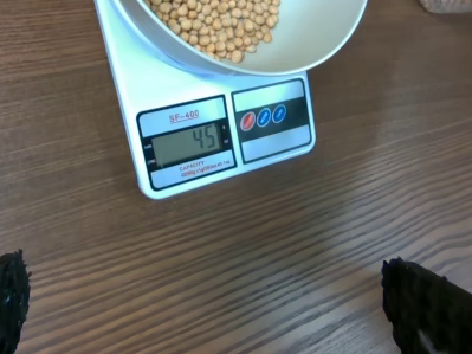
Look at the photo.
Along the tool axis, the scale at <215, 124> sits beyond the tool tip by 18.4 cm.
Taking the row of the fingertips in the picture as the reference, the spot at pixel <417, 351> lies below it.
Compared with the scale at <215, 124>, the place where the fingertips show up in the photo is lower.
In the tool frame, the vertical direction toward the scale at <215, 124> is down.
